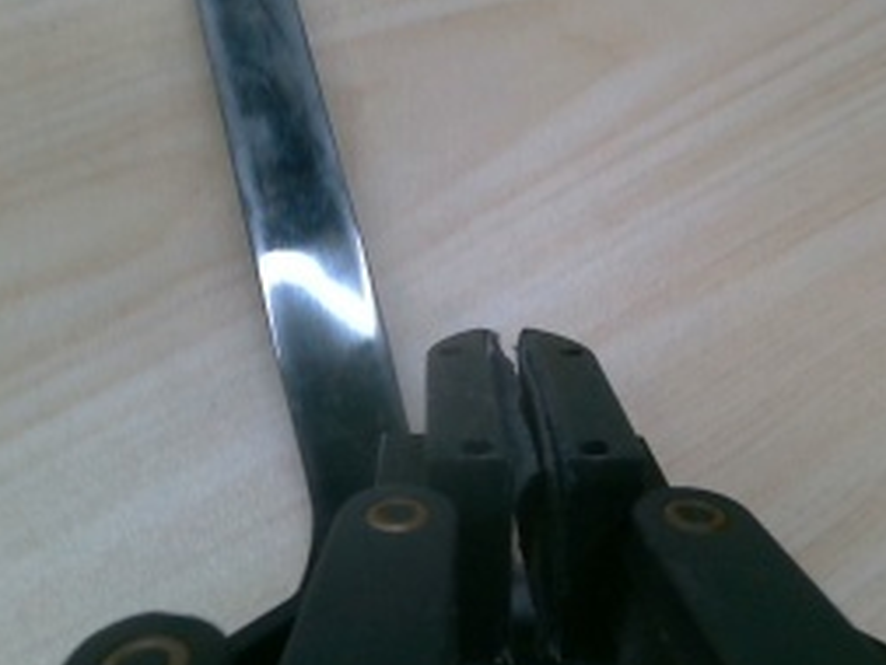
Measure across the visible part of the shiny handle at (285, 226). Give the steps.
Real size: about 1.7 cm
Endpoints: (250, 234), (352, 212)
Size in pixels = sqrt((352 - 250)^2 + (234 - 212)^2) = 104 px
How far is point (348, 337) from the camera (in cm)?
10.2
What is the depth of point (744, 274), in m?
0.139
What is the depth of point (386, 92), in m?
0.144
